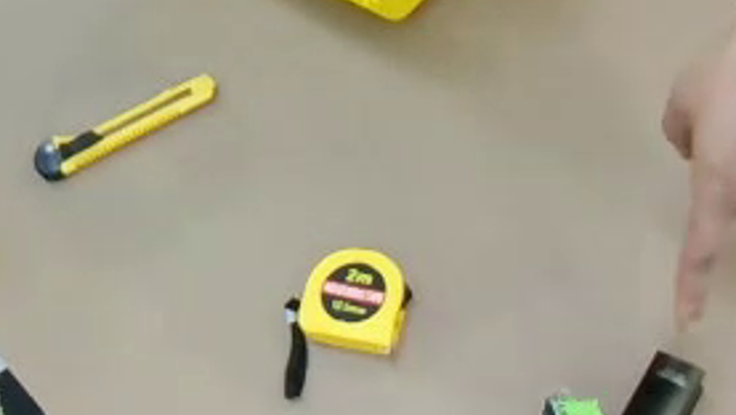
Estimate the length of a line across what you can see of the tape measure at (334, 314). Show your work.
Physical size ~ 7.4 cm
Edges: (293, 335), (405, 280)
Size in the image = sqrt((405 - 293)**2 + (335 - 280)**2) = 125 px
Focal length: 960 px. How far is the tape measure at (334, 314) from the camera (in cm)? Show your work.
Depth = focal length * physical size / size in the image = 960 * 7.4 / 125 = 56.8 cm
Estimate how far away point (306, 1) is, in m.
0.724
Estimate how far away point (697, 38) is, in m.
0.602
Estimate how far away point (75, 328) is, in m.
0.613
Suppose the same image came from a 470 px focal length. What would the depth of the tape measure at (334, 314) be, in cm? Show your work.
Depth = focal length * physical size / size in the image = 470 * 7.4 / 125 = 27.8 cm
